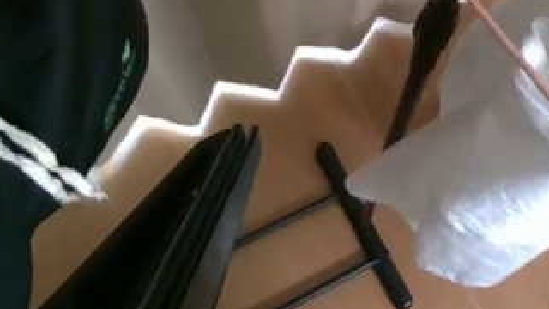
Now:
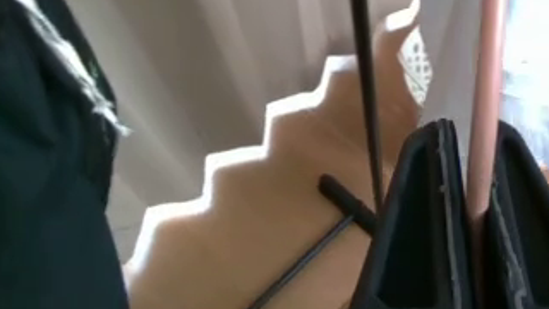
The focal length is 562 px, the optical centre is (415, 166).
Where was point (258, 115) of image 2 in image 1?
[282, 60]
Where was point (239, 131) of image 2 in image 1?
[256, 71]
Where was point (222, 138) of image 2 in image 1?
[237, 70]
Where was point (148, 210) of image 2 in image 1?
[139, 117]
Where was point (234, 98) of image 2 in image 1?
[261, 39]
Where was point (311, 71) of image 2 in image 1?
[354, 31]
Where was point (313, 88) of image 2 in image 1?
[350, 48]
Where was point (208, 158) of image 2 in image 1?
[217, 84]
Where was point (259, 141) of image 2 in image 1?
[275, 85]
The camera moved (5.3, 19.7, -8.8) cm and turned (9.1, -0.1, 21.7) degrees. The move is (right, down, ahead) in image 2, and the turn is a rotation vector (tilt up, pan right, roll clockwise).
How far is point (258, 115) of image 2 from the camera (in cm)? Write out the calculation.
Match in image 1: (282, 60)
Lens distortion: small
Without the rotation = (282, 60) rotated by (-9.1, 0.1, -21.7) degrees = (271, 204)
Disparity in y = 204 - 115 = 89 px
Pixels from centre = 204 - 166 = 38 px
Depth = (focal length * move down - pixels from centre * move ahead) / disparity = (562 * 19.7 - 38 * (-8.8)) / 89 = (11071.4 - (-334.4)) / 89 = 11405.8 / 89 = 128.2 cm
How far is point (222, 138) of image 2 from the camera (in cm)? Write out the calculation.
Match in image 1: (237, 70)
Lens distortion: small
Without the rotation = (237, 70) rotated by (-9.1, 0.1, -21.7) degrees = (233, 230)
Disparity in y = 230 - 138 = 92 px
Pixels from centre = 230 - 166 = 64 px
Depth = (focal length * move down - pixels from centre * move ahead) / disparity = (562 * 19.7 - 64 * (-8.8)) / 92 = (11071.4 - (-563.2)) / 92 = 11634.6 / 92 = 126.5 cm
